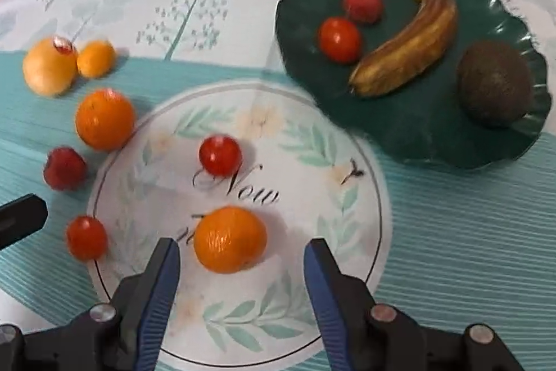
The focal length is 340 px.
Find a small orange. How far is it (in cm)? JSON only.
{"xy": [232, 238], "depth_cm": 17.3}
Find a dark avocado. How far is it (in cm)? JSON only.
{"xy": [494, 83], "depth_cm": 17.1}
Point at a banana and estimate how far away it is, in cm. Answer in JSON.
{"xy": [429, 35], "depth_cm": 20.8}
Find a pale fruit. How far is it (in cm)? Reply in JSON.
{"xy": [50, 63], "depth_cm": 25.5}
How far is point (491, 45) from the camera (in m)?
0.181
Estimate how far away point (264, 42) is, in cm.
27.9
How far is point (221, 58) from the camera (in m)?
0.277
